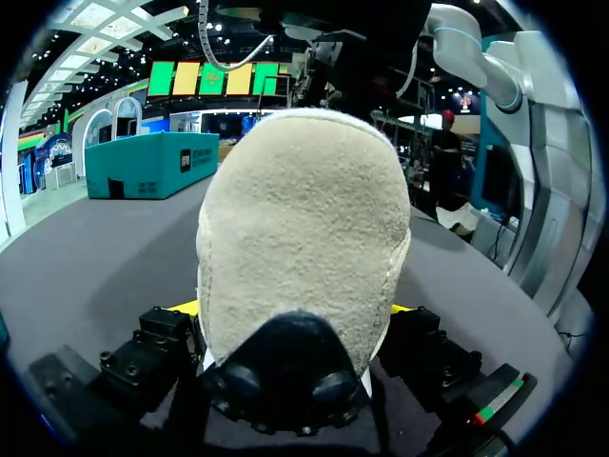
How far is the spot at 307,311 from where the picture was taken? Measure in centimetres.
The spot at 307,311 sits about 5.1 cm away.
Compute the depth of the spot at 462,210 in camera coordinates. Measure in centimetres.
Approximately 164.3 cm.
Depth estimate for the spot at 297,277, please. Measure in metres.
I'd say 0.052 m.
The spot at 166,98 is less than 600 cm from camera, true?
Yes.
